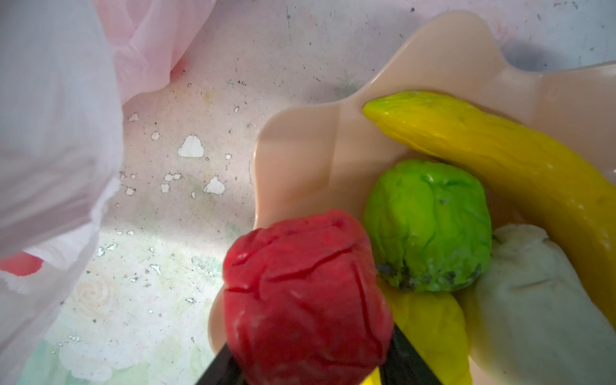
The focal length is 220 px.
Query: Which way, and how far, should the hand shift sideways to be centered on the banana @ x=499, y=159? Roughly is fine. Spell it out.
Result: nine centimetres to the right
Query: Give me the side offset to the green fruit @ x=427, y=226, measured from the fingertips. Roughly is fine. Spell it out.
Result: five centimetres to the right
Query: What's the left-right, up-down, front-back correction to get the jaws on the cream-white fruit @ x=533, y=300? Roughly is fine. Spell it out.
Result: ten centimetres to the right, zero centimetres up, one centimetre forward
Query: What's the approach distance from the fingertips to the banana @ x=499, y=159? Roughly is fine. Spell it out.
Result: four centimetres
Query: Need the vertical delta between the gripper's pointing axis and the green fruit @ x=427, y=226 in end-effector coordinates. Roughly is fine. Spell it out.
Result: four centimetres up
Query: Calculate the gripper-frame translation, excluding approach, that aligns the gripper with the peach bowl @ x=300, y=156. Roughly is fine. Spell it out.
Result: zero centimetres to the left, five centimetres up
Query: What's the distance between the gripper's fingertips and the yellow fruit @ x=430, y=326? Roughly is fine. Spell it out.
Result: six centimetres
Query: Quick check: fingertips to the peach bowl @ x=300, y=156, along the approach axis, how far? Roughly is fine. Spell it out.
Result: five centimetres
